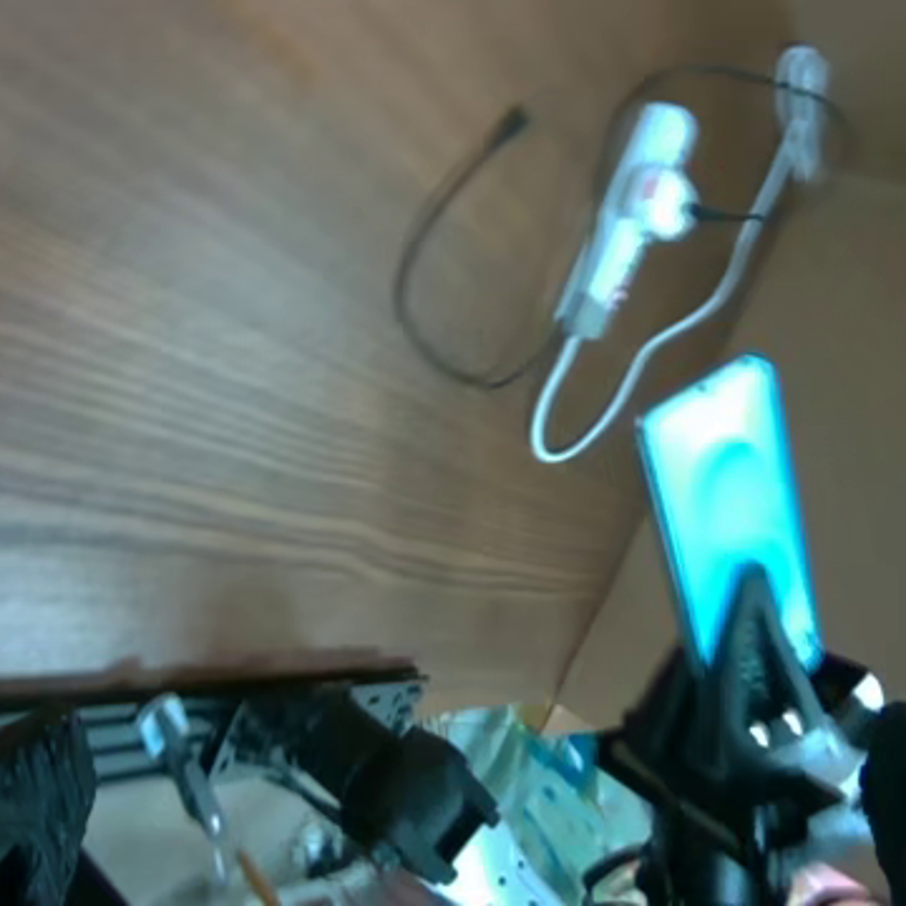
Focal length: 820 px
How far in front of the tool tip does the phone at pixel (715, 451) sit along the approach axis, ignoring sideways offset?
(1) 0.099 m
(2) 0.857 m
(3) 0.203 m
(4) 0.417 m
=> (3) 0.203 m
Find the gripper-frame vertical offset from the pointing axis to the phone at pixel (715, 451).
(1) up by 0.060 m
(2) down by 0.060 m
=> (2) down by 0.060 m
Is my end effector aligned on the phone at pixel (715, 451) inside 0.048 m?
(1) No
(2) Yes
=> (1) No
